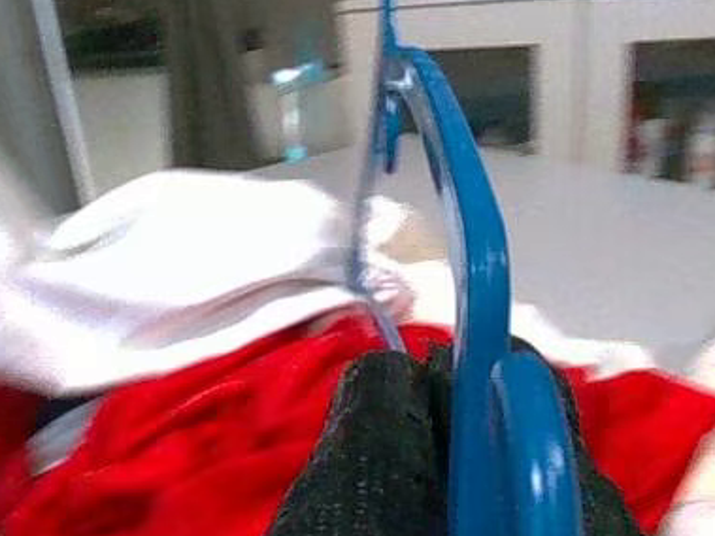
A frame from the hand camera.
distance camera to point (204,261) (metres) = 0.40
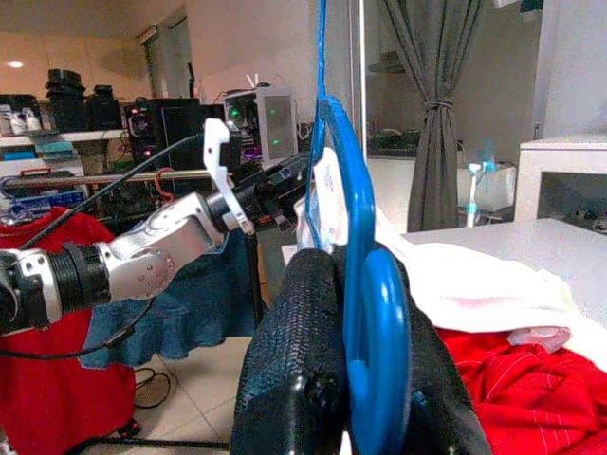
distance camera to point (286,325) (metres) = 0.06
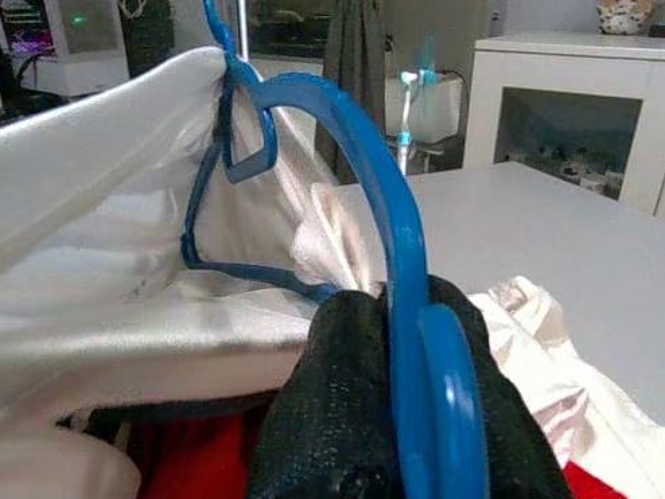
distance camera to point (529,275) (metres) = 0.57
